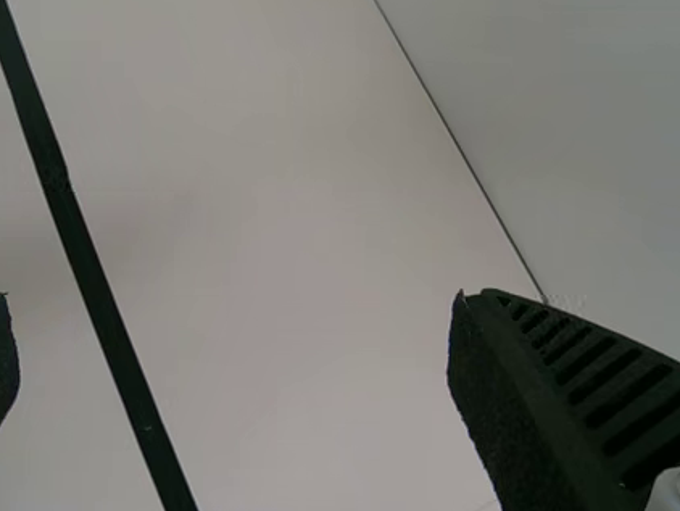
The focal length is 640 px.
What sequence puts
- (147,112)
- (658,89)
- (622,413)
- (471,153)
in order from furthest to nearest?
1. (471,153)
2. (147,112)
3. (658,89)
4. (622,413)

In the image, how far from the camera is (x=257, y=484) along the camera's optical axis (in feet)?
1.259

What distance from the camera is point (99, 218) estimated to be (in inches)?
16.33

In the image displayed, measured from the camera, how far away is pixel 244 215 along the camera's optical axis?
1.481 feet

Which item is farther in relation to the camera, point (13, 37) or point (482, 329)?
point (13, 37)

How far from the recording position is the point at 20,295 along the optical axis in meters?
0.378

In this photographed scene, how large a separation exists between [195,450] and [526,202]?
30.7 centimetres

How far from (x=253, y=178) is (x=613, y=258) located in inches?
10.17

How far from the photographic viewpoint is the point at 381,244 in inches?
18.88

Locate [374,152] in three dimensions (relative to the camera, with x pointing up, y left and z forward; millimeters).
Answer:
(82, -26, 511)

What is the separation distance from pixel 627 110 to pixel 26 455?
1.377 ft

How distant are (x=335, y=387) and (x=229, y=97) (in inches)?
9.22

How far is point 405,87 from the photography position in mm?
548

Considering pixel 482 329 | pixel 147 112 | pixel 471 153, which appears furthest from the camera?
pixel 471 153

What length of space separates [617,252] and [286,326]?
0.232 m

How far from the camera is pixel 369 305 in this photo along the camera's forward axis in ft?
1.499

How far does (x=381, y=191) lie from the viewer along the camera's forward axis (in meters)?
0.499

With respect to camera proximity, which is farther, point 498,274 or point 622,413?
point 498,274

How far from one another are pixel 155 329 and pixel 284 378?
9.0 cm

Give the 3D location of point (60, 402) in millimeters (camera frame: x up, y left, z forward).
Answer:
(-88, 168, 363)

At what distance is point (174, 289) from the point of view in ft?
1.356

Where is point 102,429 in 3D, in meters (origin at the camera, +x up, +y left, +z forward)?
(-0.104, 0.142, 0.365)

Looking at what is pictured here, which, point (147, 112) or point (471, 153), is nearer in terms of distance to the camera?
point (147, 112)
